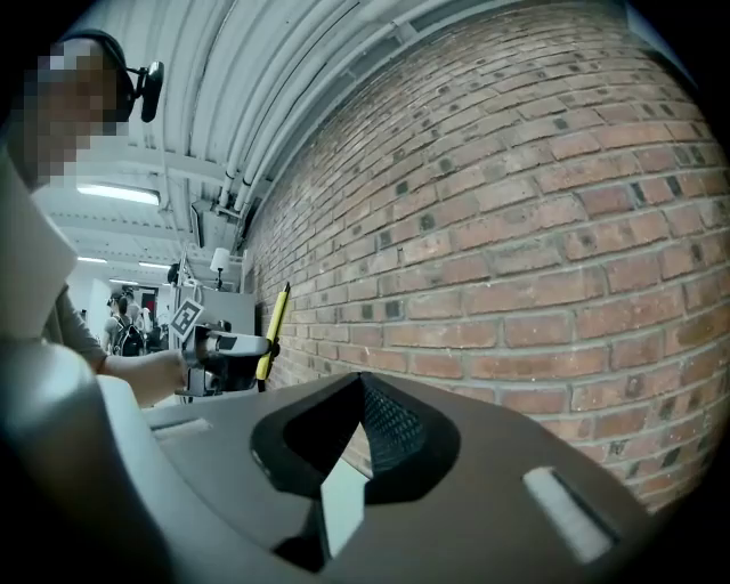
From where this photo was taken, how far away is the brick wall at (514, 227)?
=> Roughly 22.7 cm.
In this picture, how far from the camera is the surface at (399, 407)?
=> Roughly 6.6 cm.
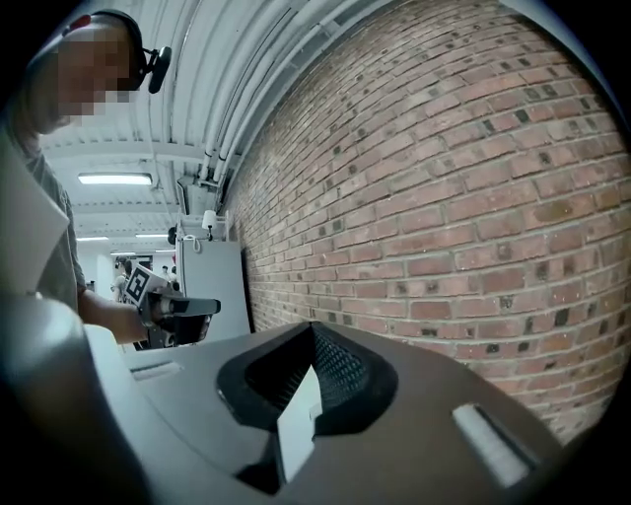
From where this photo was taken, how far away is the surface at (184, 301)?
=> Roughly 19.4 cm.
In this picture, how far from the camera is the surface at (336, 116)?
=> Roughly 50.3 cm.
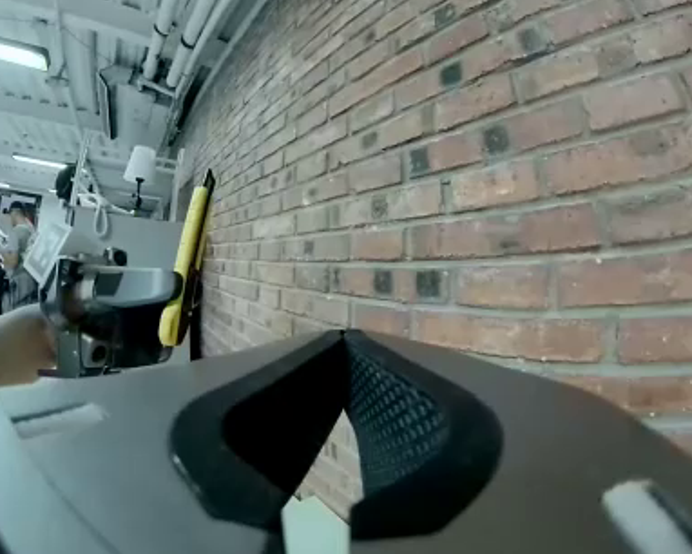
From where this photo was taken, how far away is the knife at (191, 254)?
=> Roughly 22.6 cm.
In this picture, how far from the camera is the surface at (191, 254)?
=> Roughly 22.6 cm.
